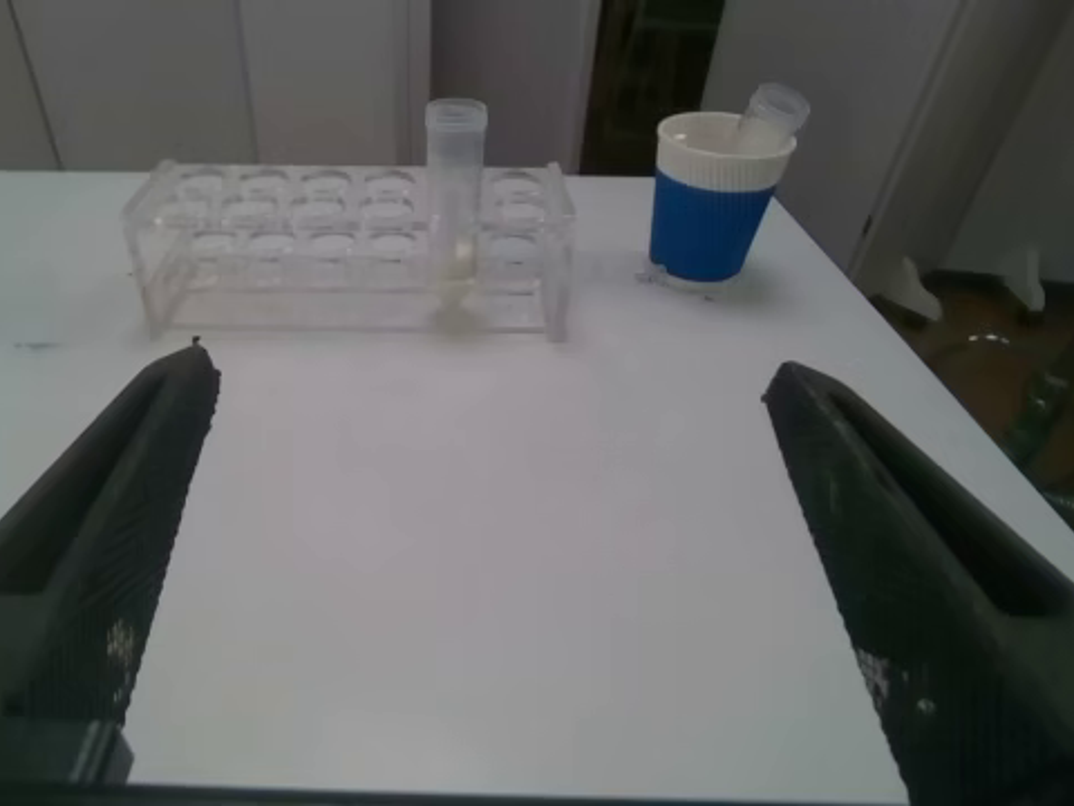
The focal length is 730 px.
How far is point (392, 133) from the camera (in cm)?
108.8
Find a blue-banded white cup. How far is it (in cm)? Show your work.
Location: (717, 182)
Edge pixels: (716, 283), (728, 115)
Size in pixels = √((728 - 716)² + (283 - 115)²) = 168 px
True size ≈ 10.2 cm
Depth = focal length × true size / size in pixels = 730 × 10.2 / 168 = 44.3 cm
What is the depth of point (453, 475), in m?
0.328
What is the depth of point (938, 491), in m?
0.091
